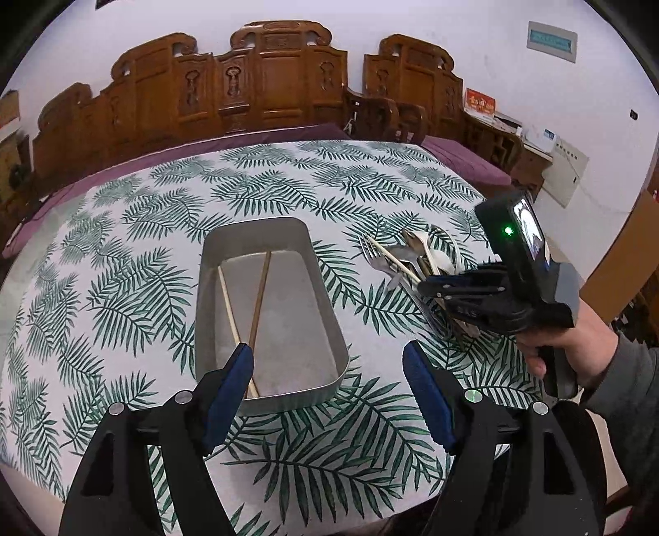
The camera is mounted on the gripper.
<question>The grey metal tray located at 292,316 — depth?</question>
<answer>27.1 cm</answer>
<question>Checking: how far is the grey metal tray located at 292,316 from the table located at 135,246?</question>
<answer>30.6 cm</answer>
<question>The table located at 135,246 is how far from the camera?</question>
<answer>33.2 cm</answer>
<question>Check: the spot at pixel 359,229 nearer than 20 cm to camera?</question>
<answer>Nope</answer>
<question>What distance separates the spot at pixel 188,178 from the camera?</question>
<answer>48.9 cm</answer>
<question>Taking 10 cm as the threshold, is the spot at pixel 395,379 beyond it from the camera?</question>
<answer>Yep</answer>
